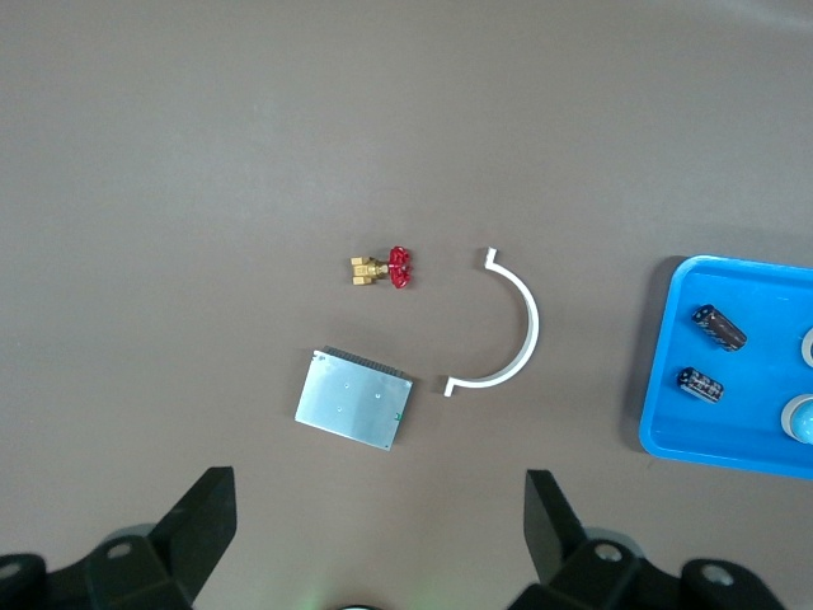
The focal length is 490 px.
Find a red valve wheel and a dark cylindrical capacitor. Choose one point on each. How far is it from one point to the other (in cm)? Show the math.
Red valve wheel: at (399, 266), depth ≈ 59.9 cm
Dark cylindrical capacitor: at (699, 384), depth ≈ 61.8 cm
Difference across the image ≈ 40.6 cm
Depth difference = 61.8 − 59.9 = 1.9 cm
Straight-line distance = √(difference across the image² + depth difference²) = √(40.6² + 1.9²) = 40.6 cm
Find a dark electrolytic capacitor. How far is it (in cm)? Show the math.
Pixel: (715, 324)
Opposite edges: (699, 309), (741, 348)
Span in pixels = √((741 − 699)² + (348 − 309)²) = 57 px
True span ≈ 7.0 cm
Distance = focal length × true span ÷ span in pixels = 490 × 7.0 ÷ 57 = 60.2 cm
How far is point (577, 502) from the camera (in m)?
0.677
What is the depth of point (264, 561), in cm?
70.8
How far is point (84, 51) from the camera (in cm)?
61.7
